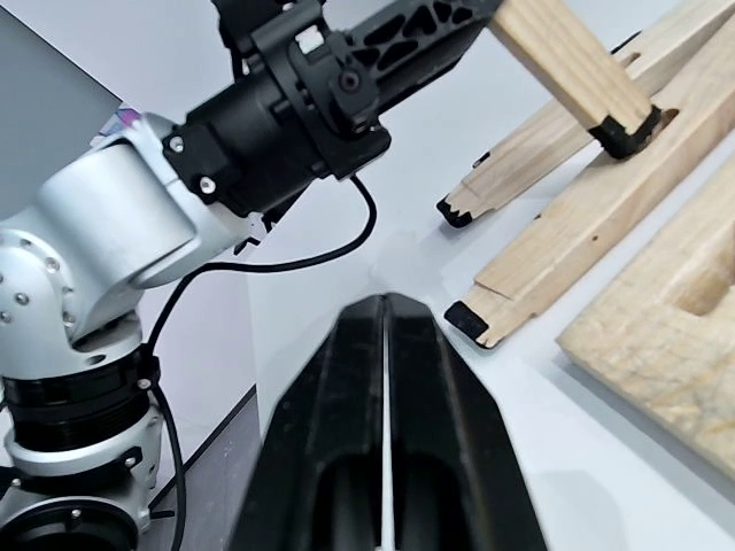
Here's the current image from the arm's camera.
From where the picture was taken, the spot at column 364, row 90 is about 0.127 m away.
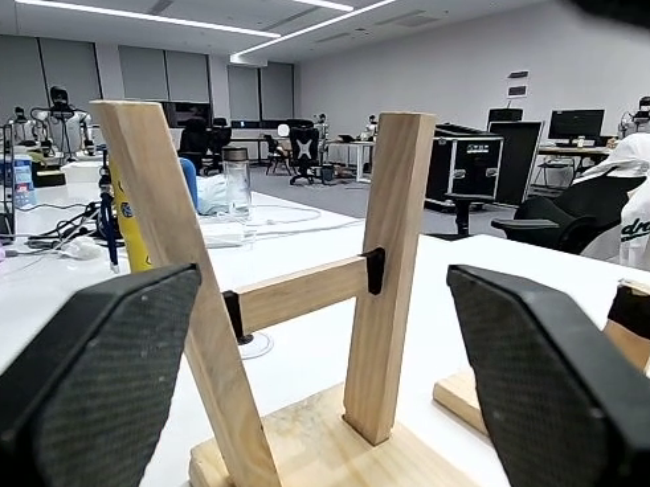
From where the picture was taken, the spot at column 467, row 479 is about 0.239 m away.
